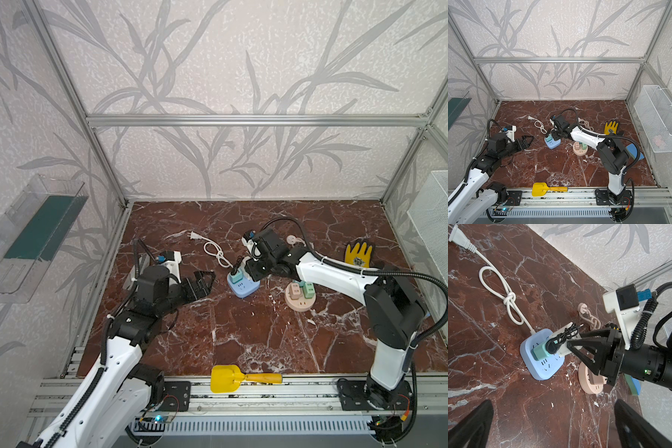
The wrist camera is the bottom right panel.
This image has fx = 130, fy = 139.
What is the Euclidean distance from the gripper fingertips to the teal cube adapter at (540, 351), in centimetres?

~15.1 centimetres

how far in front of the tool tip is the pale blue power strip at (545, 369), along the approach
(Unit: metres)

~0.155 metres

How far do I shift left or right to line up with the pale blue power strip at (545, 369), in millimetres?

17 millimetres to the left

